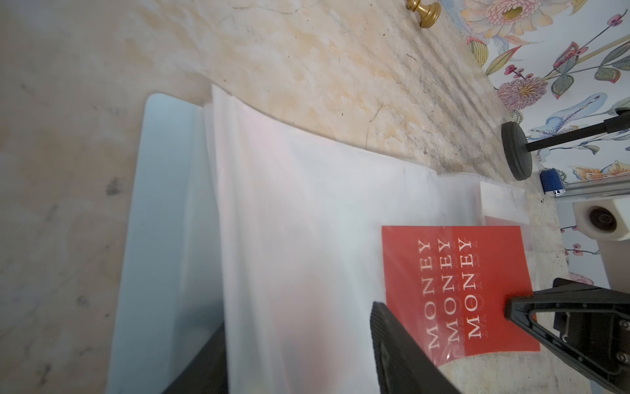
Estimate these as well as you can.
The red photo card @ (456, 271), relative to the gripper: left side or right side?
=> right
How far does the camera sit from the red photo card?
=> 160 millimeters
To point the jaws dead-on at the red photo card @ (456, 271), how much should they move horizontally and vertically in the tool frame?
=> right by 104 millimeters, then down by 32 millimeters
